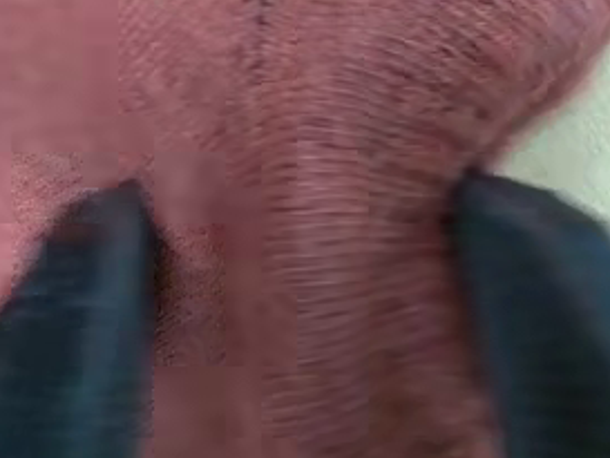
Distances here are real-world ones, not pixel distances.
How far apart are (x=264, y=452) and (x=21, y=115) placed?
48mm

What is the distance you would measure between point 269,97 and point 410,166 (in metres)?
0.016

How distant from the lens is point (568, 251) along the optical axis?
3.14 inches

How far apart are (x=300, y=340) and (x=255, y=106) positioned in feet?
0.081

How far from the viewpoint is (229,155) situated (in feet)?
0.304

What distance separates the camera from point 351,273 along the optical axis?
0.297 feet

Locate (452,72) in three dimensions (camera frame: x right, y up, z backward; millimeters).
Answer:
(15, 17, -92)

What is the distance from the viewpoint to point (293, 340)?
0.303ft

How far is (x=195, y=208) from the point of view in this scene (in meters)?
0.095

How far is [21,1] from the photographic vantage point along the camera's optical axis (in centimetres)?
10.0

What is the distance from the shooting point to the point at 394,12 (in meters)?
0.091

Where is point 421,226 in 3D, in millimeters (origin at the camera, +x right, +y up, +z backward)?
(12, 0, -92)

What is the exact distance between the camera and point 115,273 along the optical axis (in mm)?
81

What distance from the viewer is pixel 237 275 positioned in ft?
0.310

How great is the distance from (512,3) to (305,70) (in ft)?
0.079

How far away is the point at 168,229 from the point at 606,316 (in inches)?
1.79

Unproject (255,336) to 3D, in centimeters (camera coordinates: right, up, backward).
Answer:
(-0.5, -1.1, -9.4)
